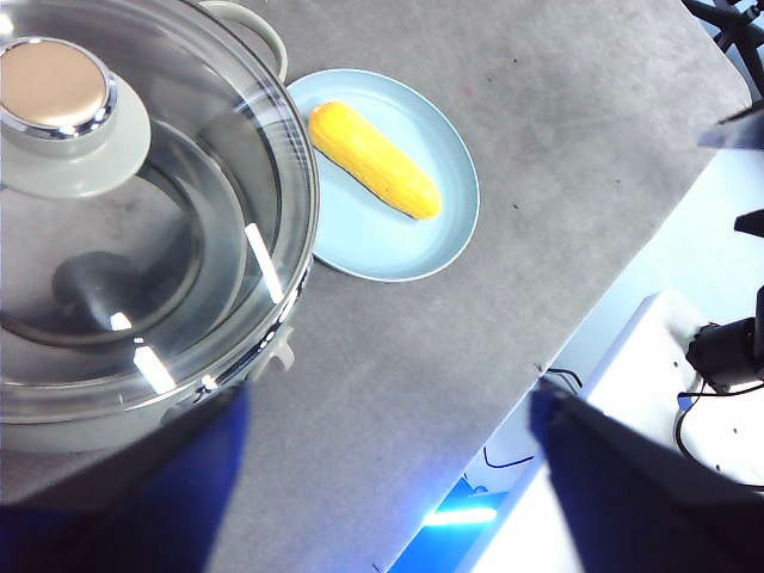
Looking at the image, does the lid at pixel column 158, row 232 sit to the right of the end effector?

no

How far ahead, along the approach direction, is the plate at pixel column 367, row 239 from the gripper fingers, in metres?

0.331 m

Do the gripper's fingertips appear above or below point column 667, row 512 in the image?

above

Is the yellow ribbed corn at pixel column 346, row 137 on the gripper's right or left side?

left

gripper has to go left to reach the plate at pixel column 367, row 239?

yes

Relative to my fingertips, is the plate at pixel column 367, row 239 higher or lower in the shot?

higher

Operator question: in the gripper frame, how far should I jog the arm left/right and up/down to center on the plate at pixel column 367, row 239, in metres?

left: 0.020 m, then down: 0.051 m

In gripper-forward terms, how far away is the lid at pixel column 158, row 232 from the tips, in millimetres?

220 mm

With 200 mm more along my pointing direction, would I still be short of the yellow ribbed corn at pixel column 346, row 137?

yes

